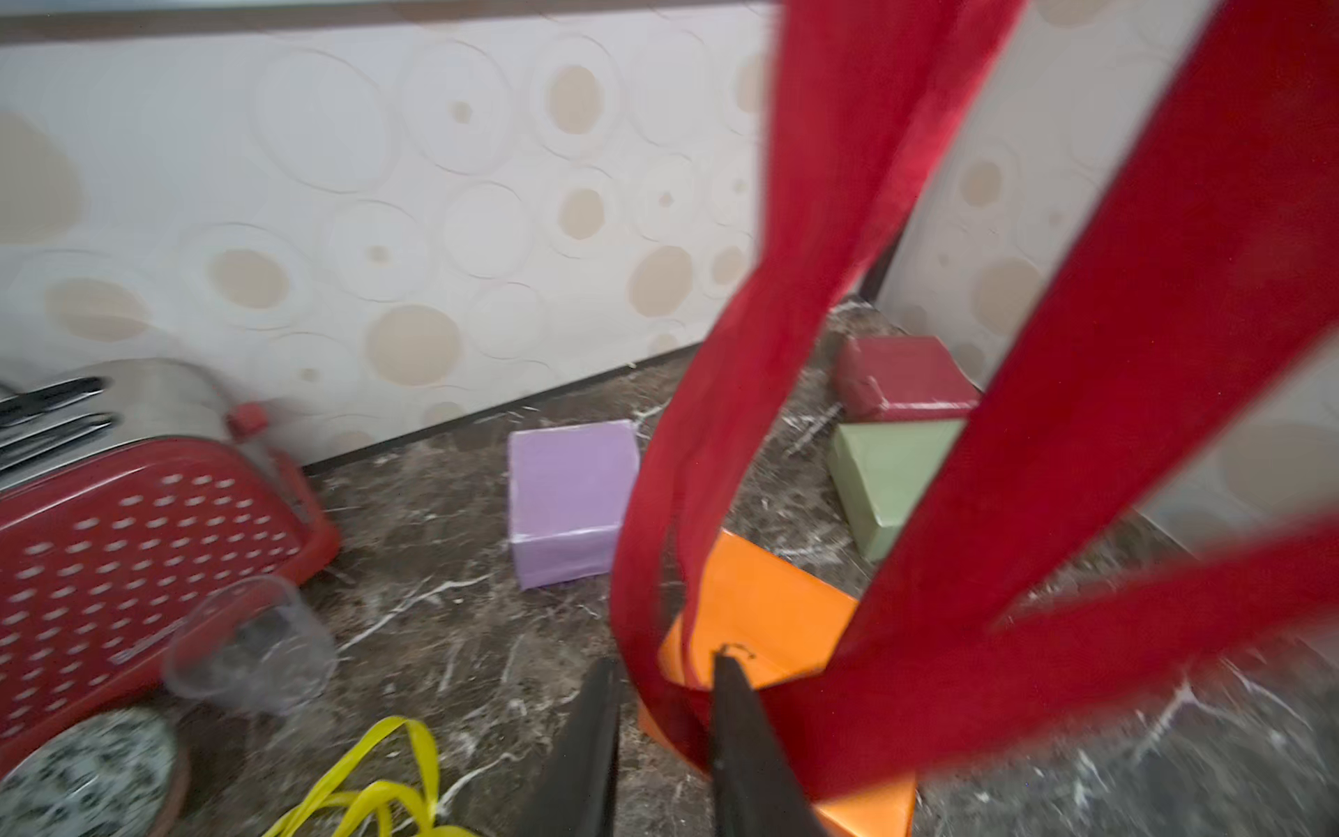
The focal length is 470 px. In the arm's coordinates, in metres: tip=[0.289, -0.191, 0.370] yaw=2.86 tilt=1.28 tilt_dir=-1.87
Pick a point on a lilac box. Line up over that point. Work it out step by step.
Lilac box: pixel (574, 466)
Where the gripper would land: (662, 697)
Error right in the picture ≈ -0.082 m
Error up in the picture ≈ 0.282 m
Picture right, in the arm's axes = (cos(yaw), sin(yaw)) = (cos(2.86), sin(2.86)) = (-0.961, 0.278)
Picture up, in the arm's axes = (-sin(yaw), cos(yaw)) = (-0.278, -0.961)
Move = error right × picture right + error up × picture up = -0.082 × (-0.961, 0.278) + 0.282 × (-0.278, -0.961) = (0.000, -0.294) m
Goal = tip + move = (0.289, -0.191) + (0.000, -0.294) = (0.289, -0.485) m
Length of the move = √(0.000² + (-0.294)²) = 0.294 m
Lined up to begin with (within 0.02 m)? 0.294 ≥ 0.02, so no
